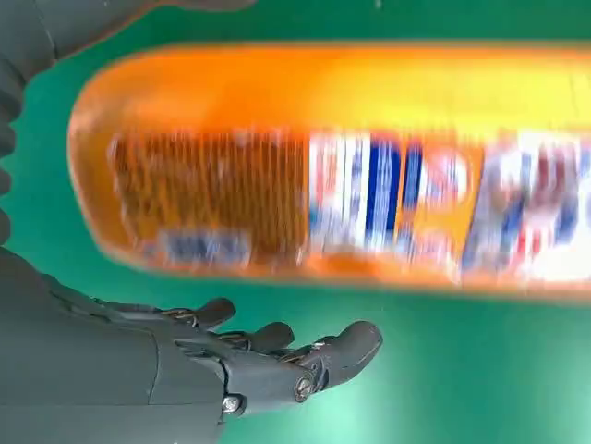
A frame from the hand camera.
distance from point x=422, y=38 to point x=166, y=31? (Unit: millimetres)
approximately 113mm

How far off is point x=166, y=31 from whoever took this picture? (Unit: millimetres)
approximately 183mm

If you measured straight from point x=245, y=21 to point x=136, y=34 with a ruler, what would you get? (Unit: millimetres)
approximately 55mm

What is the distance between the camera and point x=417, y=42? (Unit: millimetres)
approximately 162mm

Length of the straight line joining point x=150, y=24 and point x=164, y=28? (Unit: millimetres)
approximately 7mm

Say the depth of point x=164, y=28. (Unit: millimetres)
approximately 182mm

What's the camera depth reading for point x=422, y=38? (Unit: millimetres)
approximately 161mm

